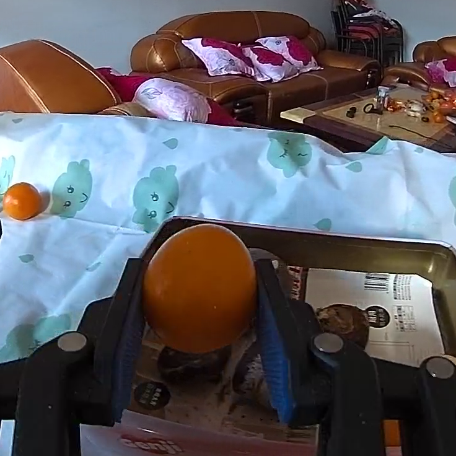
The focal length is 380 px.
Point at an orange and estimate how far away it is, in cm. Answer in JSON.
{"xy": [199, 280], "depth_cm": 10.0}
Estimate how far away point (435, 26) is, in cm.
338.4
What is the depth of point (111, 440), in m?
0.14
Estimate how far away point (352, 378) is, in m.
0.06
